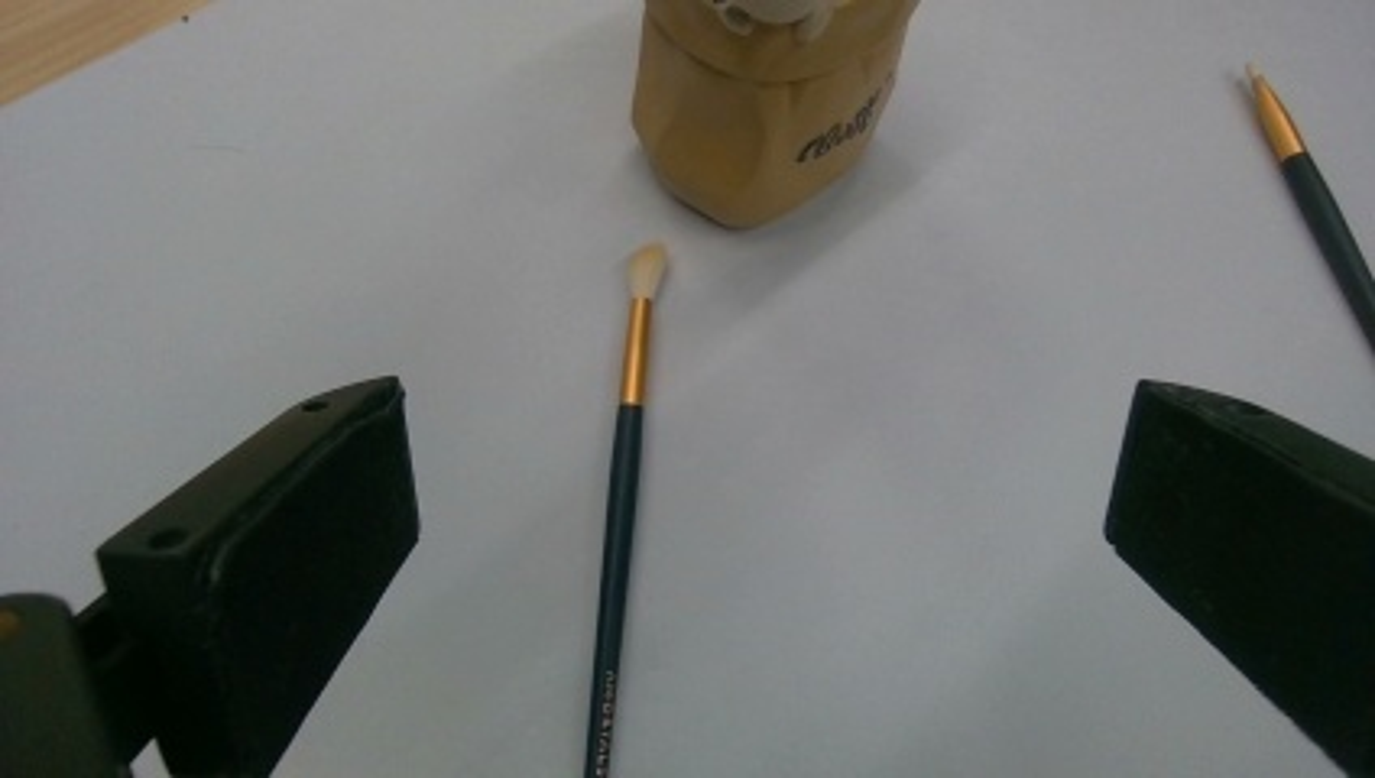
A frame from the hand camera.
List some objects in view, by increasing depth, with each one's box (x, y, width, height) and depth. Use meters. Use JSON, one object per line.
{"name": "brown cardboard container", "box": [632, 0, 286, 227], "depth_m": 0.192}
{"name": "paintbrush", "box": [584, 243, 84, 535], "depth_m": 0.224}
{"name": "paintbrush", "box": [1249, 65, 126, 282], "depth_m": 0.235}

